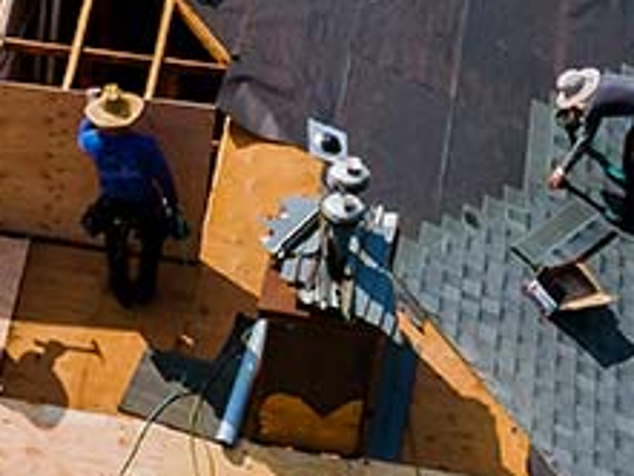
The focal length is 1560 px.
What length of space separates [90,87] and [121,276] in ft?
8.52

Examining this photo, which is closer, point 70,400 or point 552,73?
point 70,400

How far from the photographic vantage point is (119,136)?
1257 cm

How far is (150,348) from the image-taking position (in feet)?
44.9

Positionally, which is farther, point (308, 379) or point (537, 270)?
point (537, 270)

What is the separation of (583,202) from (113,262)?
16.5 ft

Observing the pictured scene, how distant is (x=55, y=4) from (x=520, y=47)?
5.08 m

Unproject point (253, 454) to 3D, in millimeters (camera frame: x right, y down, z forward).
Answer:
(-533, 1819, 13134)

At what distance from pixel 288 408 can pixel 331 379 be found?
1.62 feet

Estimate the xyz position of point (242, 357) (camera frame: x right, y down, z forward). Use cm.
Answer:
(-65, 104, 1363)

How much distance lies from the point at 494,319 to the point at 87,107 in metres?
4.28

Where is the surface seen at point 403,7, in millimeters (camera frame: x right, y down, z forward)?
(911, -2500, 17181)

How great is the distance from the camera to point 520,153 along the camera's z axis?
53.8 ft

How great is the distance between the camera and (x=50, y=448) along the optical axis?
42.3ft

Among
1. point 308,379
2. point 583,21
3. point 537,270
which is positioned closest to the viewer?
point 308,379

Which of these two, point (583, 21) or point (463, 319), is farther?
point (583, 21)

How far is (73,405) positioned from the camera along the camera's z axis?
1320cm

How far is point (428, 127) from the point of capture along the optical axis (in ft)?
53.1

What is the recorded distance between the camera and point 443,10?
17.4m

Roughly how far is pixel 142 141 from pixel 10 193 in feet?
6.77

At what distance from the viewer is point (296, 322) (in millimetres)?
12220

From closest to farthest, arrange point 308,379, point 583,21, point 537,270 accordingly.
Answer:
point 308,379 < point 537,270 < point 583,21

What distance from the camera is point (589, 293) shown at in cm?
1471
